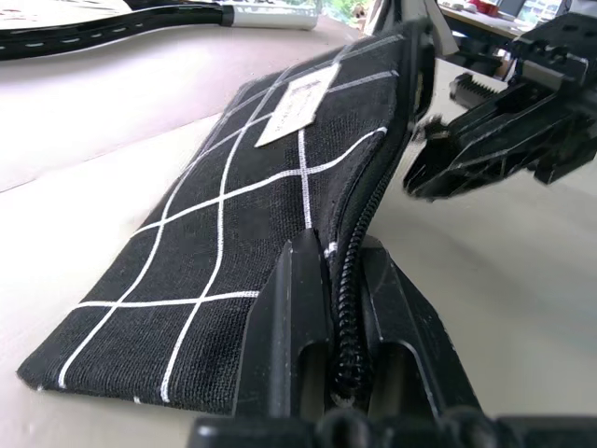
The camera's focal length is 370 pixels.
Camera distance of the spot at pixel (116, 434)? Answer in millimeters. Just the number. 100
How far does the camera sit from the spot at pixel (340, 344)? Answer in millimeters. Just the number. 68
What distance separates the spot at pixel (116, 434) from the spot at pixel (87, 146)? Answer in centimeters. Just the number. 15.4
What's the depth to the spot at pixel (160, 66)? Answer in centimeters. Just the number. 29.3
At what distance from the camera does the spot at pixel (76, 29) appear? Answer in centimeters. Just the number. 26.6
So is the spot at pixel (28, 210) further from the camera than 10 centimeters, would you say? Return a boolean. True
